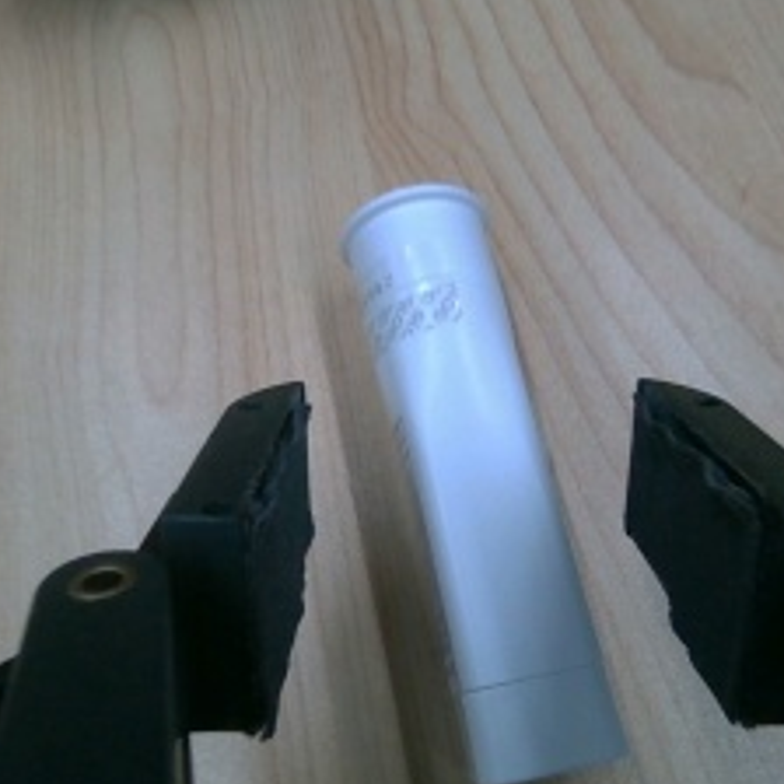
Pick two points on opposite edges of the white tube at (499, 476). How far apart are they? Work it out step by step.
Real size ≈ 1.9 cm
Edge pixels: (422, 496), (548, 465)
Size in pixels = √((548 − 422)² + (496 − 465)²) = 130 px
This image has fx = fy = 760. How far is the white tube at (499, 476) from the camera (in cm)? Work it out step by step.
Distance from the camera = focal length × real size / size in pixels = 760 × 1.9 / 130 = 11.1 cm
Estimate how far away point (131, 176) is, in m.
0.16
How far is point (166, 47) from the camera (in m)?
0.17
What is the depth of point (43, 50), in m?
0.17
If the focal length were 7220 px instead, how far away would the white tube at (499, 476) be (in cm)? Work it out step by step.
Distance from the camera = focal length × real size / size in pixels = 7220 × 1.9 / 130 = 105.5 cm
